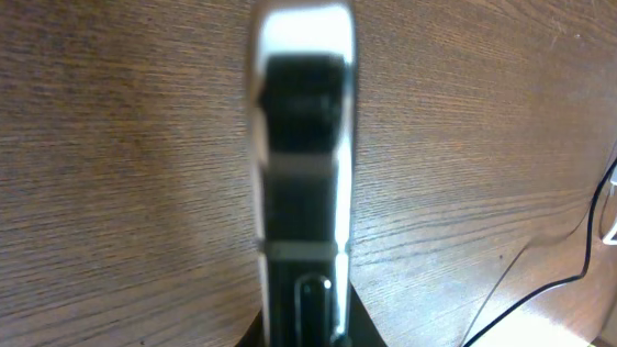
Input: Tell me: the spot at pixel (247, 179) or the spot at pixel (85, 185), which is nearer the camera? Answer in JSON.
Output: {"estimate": "spot at pixel (85, 185)"}
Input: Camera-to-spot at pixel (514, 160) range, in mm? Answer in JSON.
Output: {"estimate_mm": 284}
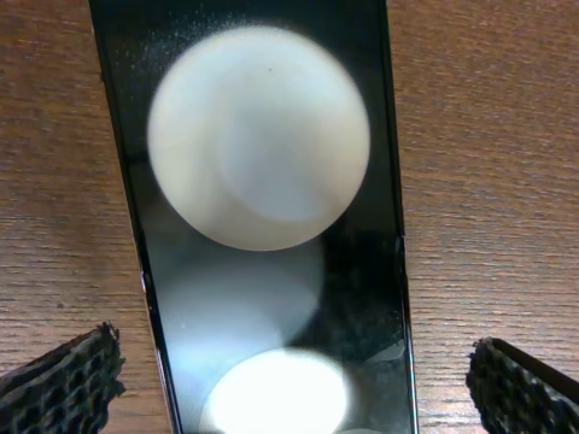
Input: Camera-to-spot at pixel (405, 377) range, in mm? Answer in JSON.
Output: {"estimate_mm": 121}
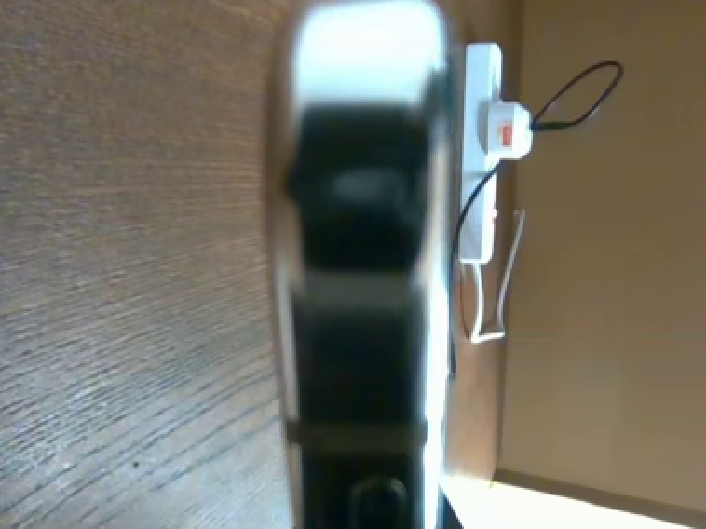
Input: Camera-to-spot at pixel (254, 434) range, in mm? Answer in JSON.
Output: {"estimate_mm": 253}
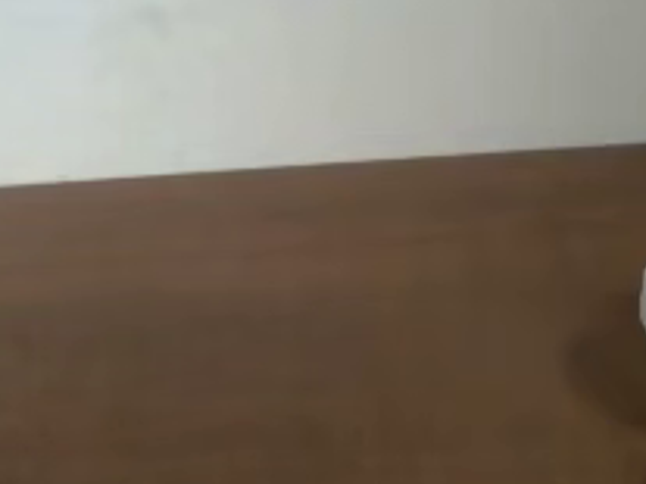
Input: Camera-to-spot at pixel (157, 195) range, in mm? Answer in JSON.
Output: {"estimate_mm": 607}
